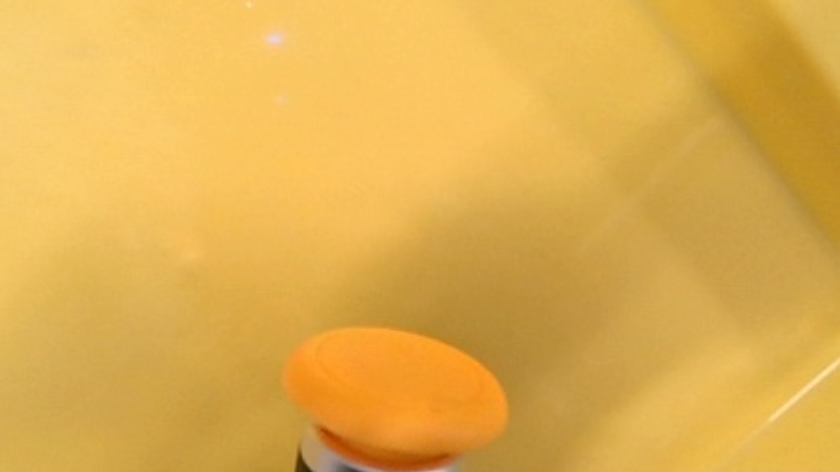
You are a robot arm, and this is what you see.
width of the orange-yellow button: 0.038 m.
point-to-point distance the yellow tray at [132, 98]–the orange-yellow button at [397, 397]: 0.085 m.
depth order the yellow tray vs the orange-yellow button - farther: The yellow tray.
